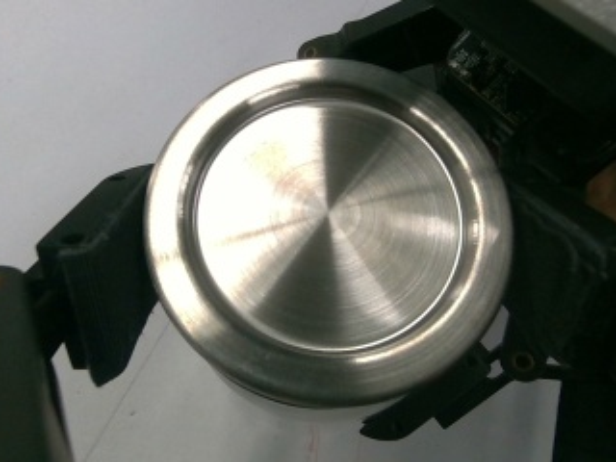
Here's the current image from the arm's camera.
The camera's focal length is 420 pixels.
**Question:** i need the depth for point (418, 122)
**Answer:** 8.8 cm.

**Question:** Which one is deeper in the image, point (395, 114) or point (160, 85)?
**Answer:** Point (160, 85).

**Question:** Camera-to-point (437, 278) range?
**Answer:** 7.9 cm.

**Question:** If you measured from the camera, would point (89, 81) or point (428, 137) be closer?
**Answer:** Point (428, 137).

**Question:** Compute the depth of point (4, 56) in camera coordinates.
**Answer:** 30.4 cm.

